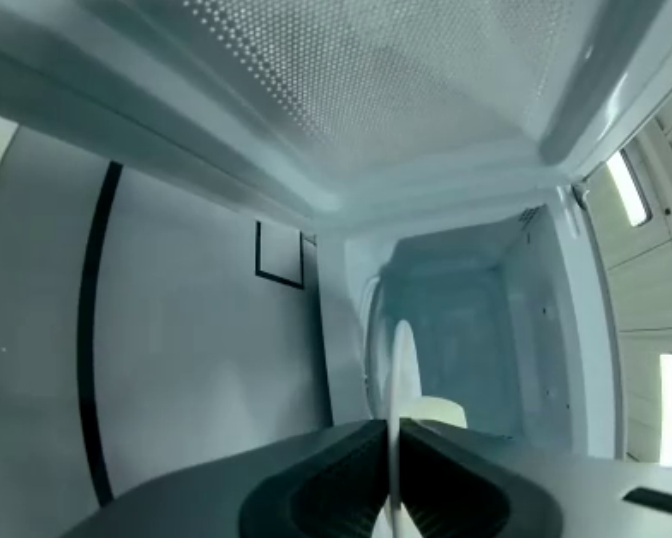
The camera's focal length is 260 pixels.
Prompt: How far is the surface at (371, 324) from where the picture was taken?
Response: 0.220 meters

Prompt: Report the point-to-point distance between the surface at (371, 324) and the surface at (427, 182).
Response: 0.126 meters

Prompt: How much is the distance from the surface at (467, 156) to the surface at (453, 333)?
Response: 0.329 meters

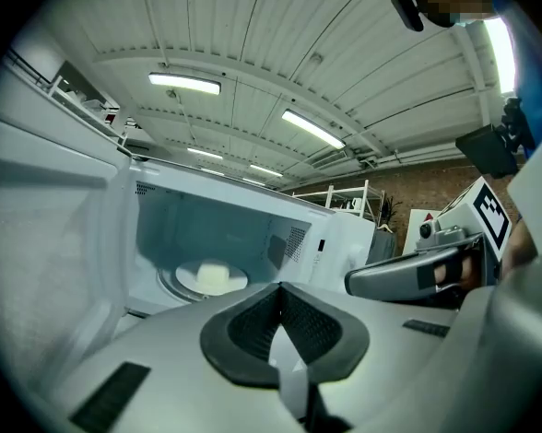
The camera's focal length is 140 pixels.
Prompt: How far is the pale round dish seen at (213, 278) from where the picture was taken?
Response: 0.247 meters

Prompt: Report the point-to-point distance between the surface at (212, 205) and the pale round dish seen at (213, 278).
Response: 0.246 meters

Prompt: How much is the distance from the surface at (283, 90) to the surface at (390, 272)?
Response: 2.388 meters

